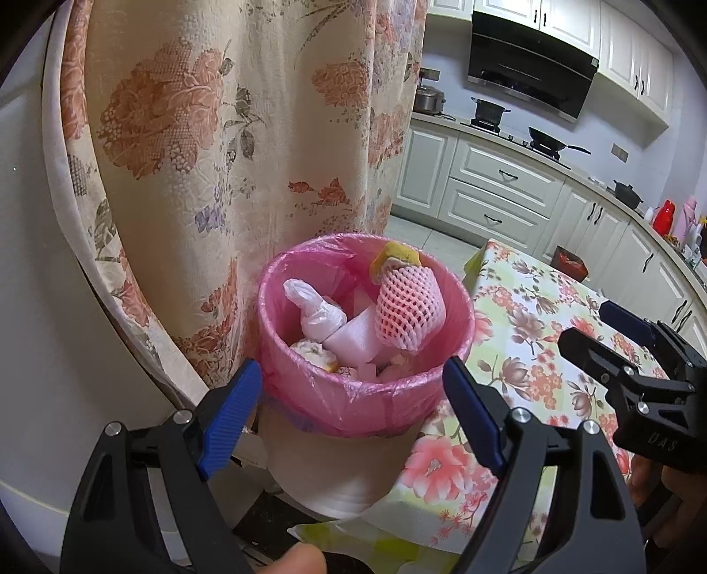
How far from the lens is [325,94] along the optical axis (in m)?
0.262

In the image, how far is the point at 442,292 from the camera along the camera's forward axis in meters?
0.338

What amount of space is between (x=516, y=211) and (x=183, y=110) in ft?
6.027

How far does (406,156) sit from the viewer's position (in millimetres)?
1636

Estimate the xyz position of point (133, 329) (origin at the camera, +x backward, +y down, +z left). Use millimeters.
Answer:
(-129, 24, 137)

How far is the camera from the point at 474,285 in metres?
0.450

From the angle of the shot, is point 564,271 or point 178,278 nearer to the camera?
point 178,278

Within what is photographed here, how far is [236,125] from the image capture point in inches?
7.91

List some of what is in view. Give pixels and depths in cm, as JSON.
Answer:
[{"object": "flowered curtain", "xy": [230, 146], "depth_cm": 20.4}, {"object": "pink-lined bin", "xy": [353, 397], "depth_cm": 19.6}]

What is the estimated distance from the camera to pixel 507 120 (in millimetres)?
1529

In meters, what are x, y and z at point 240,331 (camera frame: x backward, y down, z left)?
(-0.271, 0.043, 0.118)

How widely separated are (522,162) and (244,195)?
1688 mm

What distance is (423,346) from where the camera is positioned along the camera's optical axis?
0.290 m

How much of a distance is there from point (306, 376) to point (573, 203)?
6.125 ft

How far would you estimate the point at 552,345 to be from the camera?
13.76 inches

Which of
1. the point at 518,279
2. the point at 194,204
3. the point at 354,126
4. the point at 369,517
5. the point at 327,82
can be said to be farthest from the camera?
the point at 518,279

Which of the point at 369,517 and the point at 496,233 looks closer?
the point at 369,517

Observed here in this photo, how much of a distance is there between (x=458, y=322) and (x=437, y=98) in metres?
1.826
